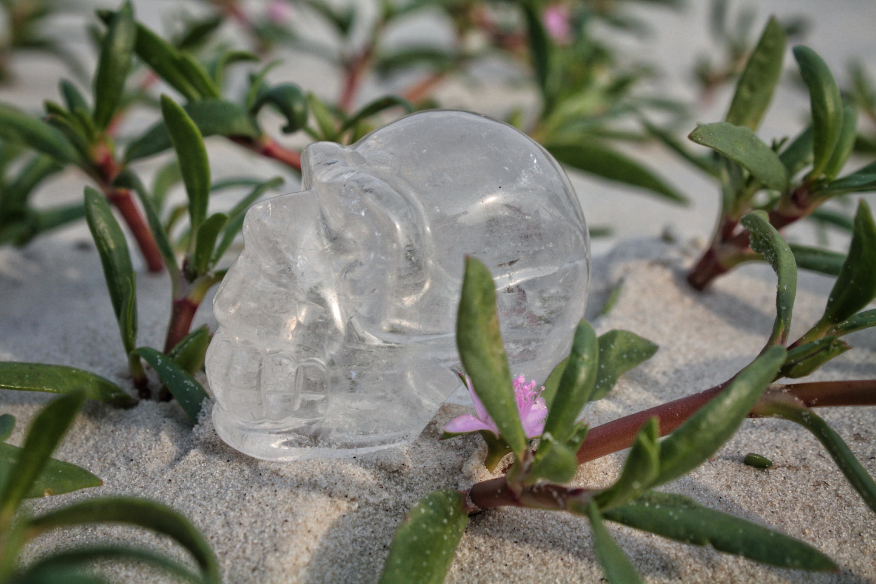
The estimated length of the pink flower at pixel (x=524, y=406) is 0.014 m.
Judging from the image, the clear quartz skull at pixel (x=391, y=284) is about 0.056 m long.
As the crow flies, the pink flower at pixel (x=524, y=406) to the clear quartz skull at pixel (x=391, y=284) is 0.023 m.
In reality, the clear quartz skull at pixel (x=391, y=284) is 0.037 m wide.
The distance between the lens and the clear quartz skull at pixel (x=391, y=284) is 0.123 m.
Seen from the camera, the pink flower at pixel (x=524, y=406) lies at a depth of 0.123 m.
